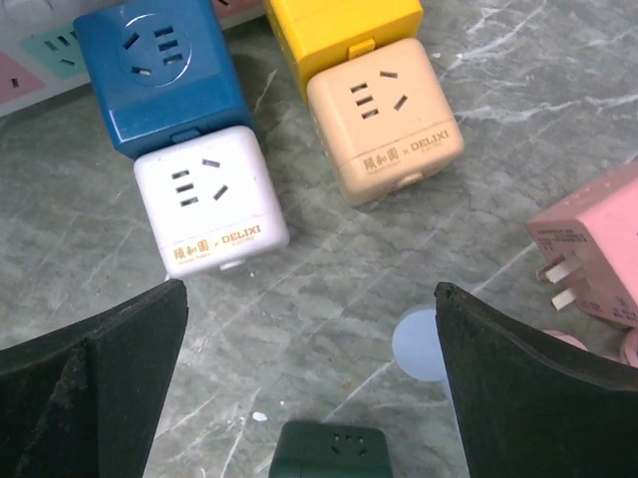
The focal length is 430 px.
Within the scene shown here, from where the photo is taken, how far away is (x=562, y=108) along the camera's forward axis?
0.791ft

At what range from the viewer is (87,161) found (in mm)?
256

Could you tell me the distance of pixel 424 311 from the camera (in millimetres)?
209

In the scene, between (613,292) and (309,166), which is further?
(309,166)

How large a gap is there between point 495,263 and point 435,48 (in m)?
0.128

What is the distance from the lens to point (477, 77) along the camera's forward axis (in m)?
0.244

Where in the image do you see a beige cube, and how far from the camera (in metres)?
(384, 119), 0.189 metres

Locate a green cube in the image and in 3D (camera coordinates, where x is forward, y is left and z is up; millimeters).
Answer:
(329, 453), at (208, -5, -103)

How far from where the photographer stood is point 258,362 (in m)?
0.250

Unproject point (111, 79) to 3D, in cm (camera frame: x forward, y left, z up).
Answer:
(18.2, 8.7, 6.7)

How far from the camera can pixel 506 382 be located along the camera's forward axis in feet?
0.292

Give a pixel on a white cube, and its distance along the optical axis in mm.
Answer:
[209,199], 189 mm

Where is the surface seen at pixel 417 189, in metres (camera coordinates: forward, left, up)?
(0.245, -0.056, 0.028)

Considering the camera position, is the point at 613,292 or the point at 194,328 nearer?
the point at 613,292

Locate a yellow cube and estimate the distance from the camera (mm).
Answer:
(344, 25), 182 mm

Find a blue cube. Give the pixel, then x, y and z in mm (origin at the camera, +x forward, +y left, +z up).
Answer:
(159, 70), at (182, 67, 71)

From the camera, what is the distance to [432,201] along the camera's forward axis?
0.804ft

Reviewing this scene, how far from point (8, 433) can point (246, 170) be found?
0.452 ft

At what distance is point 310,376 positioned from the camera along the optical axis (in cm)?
24.8

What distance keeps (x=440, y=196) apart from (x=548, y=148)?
0.220ft

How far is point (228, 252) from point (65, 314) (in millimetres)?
135

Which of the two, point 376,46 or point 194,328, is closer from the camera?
point 376,46
